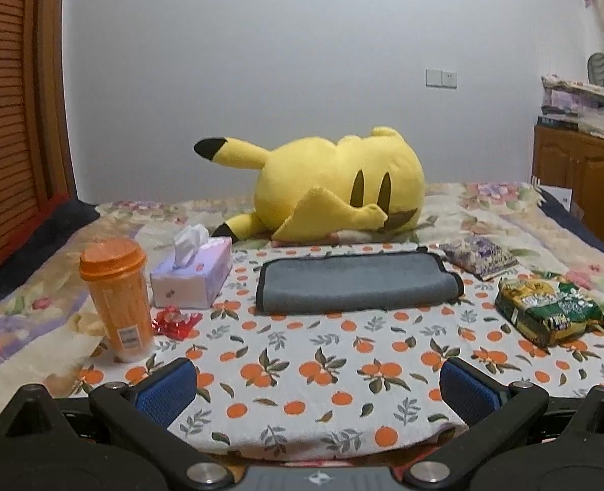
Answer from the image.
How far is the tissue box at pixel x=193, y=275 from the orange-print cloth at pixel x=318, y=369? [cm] 23.0
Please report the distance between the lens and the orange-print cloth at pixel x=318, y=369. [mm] 404
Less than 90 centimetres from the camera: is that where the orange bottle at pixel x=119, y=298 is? yes
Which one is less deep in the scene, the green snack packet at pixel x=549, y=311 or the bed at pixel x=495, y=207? green snack packet
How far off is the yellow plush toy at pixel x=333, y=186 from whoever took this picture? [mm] 804
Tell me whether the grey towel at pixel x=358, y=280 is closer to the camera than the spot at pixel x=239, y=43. yes
